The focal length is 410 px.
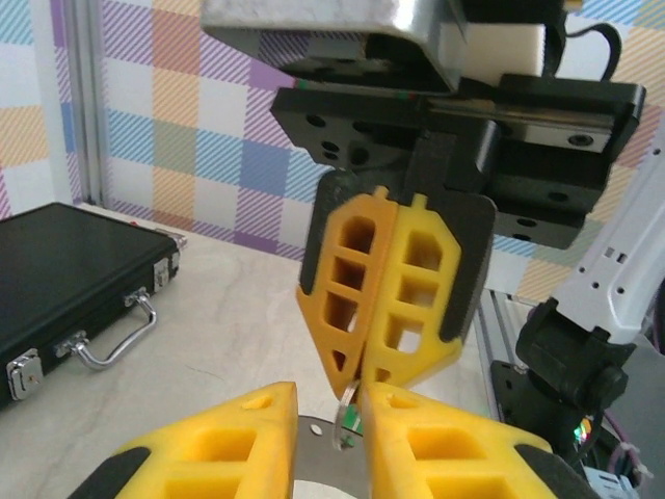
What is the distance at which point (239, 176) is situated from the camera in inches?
29.38

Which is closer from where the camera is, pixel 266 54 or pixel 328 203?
pixel 266 54

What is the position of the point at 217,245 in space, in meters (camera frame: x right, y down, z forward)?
(-0.184, -0.009, 0.689)

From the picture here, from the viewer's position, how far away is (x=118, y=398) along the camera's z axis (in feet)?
1.251

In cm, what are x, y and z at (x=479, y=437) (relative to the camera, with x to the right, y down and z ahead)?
(2.5, 3.0, 6.6)

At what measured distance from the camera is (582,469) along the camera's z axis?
0.397 metres

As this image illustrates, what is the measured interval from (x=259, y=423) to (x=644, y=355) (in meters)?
0.746

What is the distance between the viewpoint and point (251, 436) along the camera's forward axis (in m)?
0.070

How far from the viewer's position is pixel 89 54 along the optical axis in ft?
2.260

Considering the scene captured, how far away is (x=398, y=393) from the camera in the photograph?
8.3 cm

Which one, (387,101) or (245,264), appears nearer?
(387,101)

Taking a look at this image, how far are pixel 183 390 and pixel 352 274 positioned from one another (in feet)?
1.123

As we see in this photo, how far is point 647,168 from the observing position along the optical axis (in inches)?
13.11

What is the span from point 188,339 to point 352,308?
0.390 metres

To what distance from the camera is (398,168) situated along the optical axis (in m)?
0.117

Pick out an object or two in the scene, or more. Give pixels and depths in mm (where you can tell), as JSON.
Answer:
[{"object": "case", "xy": [62, 270], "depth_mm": 435}, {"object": "grey keyring", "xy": [338, 428]}]

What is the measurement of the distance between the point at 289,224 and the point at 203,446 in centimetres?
69.7

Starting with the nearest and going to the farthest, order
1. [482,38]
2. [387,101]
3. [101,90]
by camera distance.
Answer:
[482,38] → [387,101] → [101,90]
